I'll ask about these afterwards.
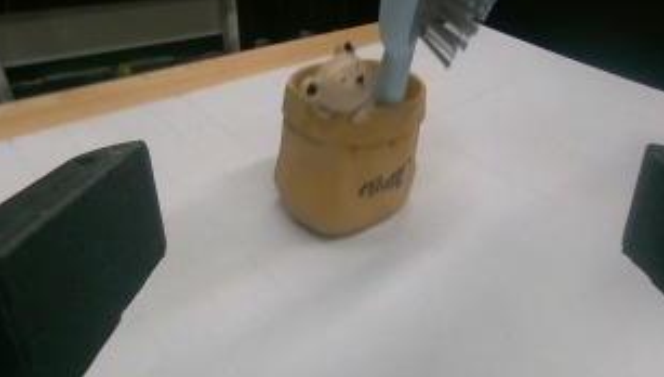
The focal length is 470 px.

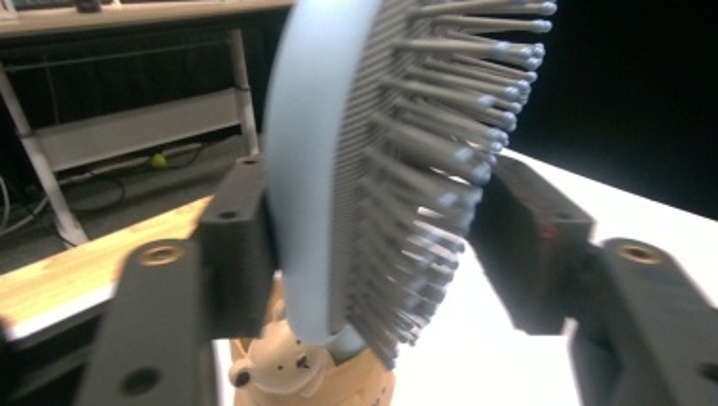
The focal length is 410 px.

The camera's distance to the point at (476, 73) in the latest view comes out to 8.7 cm.
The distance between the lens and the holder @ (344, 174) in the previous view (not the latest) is 24.0 cm.
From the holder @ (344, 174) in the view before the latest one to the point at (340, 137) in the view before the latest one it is 2.1 cm.
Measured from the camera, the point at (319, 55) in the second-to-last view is 52.7 cm away.
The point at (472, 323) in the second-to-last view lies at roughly 22.2 cm from the camera.
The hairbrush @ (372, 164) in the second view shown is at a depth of 8.4 cm.
